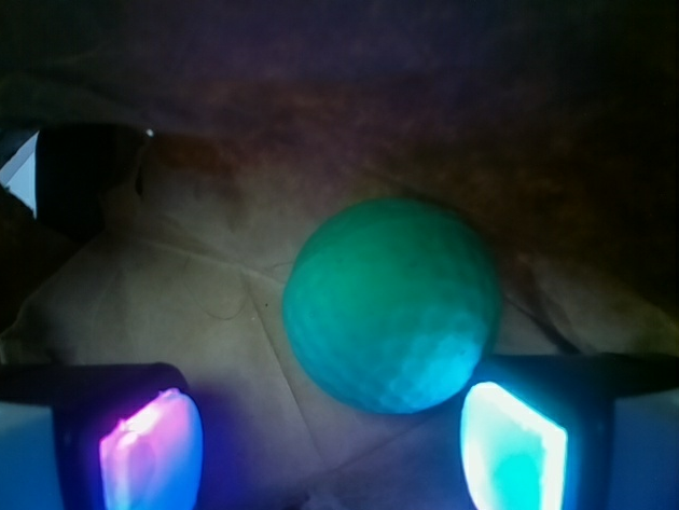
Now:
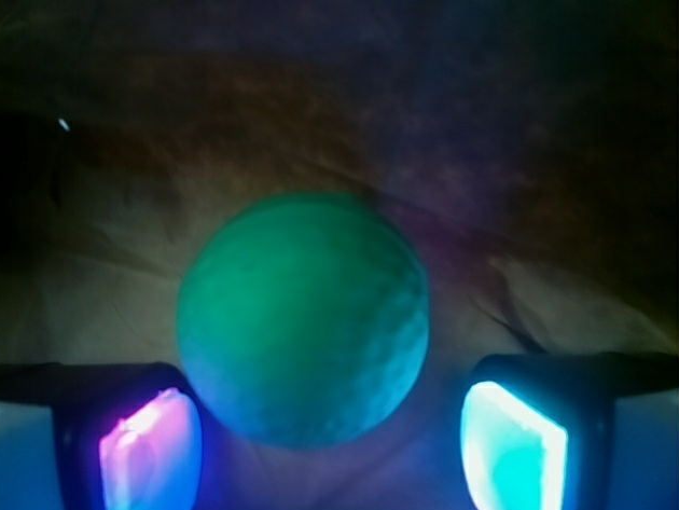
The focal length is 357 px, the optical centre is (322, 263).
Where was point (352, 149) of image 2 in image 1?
[394, 153]
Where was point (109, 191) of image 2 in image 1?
[182, 186]
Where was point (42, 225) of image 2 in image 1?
[124, 214]
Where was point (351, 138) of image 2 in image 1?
[394, 144]
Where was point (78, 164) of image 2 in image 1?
[157, 163]
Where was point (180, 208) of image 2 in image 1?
[241, 203]
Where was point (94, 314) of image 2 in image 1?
[166, 291]
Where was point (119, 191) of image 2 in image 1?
[190, 187]
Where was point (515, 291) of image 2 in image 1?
[541, 286]
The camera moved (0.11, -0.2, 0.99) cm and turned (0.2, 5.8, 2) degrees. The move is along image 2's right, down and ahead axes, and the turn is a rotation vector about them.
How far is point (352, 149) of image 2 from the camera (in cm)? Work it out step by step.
In image 1: (394, 153)
Lens distortion: small
Without the rotation = (394, 153) rotated by (-0.2, -5.8, -2) degrees = (353, 154)
Disparity in y = 154 - 149 = 5 px, too small to triangulate
Estimated depth ≈ 6.7 cm
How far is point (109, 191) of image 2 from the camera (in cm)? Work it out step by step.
In image 1: (182, 186)
Lens distortion: too large to triangulate
Estimated depth ≈ 7.2 cm
